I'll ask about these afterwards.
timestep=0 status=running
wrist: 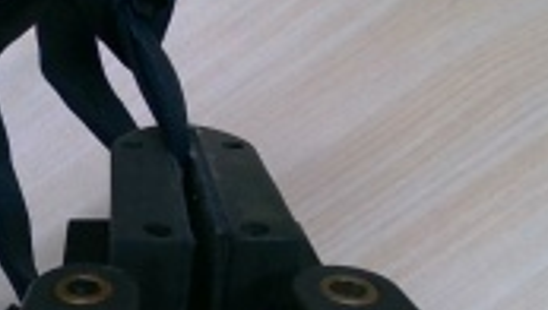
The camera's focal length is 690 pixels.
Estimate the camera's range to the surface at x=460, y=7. 21.2 cm.
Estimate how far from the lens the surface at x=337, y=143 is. 19.2 cm.
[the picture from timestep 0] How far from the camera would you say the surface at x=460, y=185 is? 19.4 cm.
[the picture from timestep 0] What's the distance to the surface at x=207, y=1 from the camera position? 20.0 cm.
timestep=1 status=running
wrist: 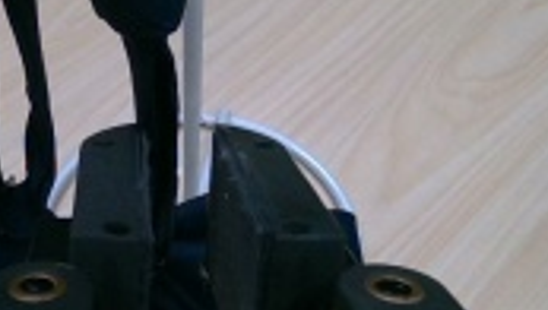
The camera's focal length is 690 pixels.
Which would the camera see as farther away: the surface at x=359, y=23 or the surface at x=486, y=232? The surface at x=359, y=23.
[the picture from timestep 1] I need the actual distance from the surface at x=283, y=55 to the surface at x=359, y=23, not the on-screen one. 5.0 cm.
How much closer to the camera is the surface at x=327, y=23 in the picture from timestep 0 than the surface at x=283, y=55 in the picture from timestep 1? 16.5 cm.
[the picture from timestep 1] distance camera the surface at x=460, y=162 33.8 cm.
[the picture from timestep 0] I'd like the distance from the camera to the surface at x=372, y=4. 20.7 cm.
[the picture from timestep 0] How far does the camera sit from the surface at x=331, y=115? 19.5 cm.
